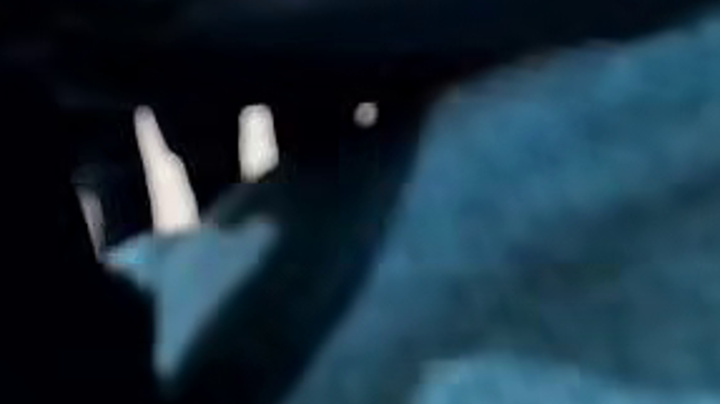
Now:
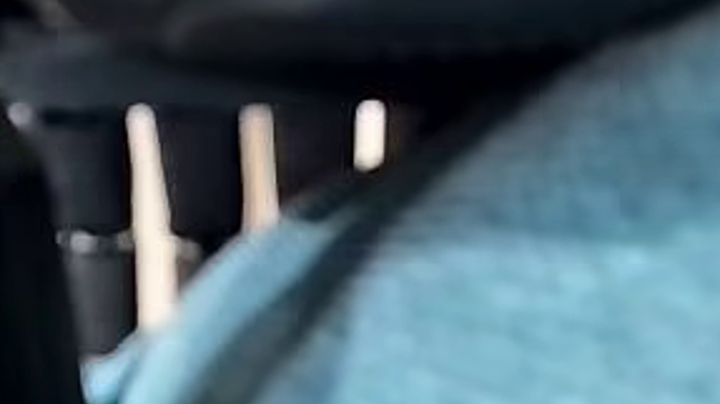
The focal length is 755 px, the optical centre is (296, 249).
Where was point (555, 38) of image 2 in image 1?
on the gripper
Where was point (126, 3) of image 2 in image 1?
on the gripper
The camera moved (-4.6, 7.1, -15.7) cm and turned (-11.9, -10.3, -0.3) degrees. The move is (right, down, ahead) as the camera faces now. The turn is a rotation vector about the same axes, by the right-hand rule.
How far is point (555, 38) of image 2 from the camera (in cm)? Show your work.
Match in image 1: it moves with the camera, so can't triangulate
Depth by eye ≈ 6.5 cm
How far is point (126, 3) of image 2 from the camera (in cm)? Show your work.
Match in image 1: it moves with the camera, so can't triangulate
Depth by eye ≈ 6.0 cm
